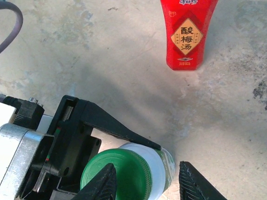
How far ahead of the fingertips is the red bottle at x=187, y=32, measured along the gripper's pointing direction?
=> 6.8 in
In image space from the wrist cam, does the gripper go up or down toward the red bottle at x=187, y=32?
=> Up
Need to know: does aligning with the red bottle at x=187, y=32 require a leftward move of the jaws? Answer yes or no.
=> No
